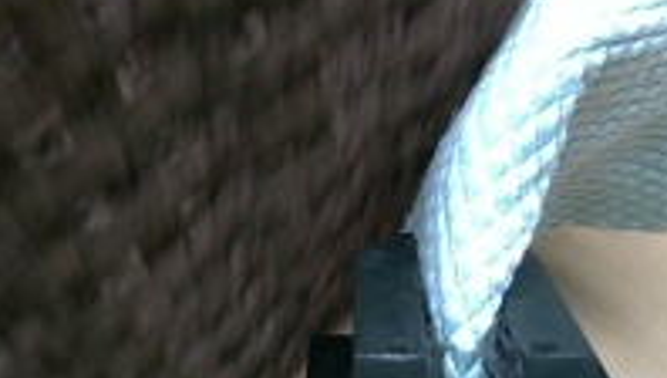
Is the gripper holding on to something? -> Yes, a pale woven material is pinched between its black jaws.
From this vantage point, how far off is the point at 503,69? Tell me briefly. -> About 90 millimetres.
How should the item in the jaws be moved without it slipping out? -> Keep a firm, steady grip on it and lift it slowly so that it doesn't slide free.
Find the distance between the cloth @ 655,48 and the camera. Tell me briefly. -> The cloth @ 655,48 sits about 89 millimetres away.
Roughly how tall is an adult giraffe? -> An adult giraffe usually stands about 4.3 to 5.5 metres tall.
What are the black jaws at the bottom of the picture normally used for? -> Grasping and holding things
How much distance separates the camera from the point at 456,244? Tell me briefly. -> About 87 millimetres.
